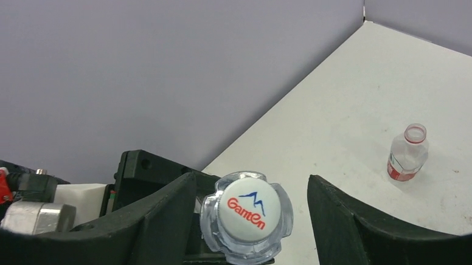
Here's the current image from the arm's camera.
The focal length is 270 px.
<question>Should a rope on the small bottle at [409, 148] be pulled leftwards to centre it in the frame?</question>
<answer>yes</answer>
<question>Tapping the small bottle at [409, 148] on its right edge sends it which way, toward the centre or away from the centre of the image?</question>
<answer>toward the centre</answer>
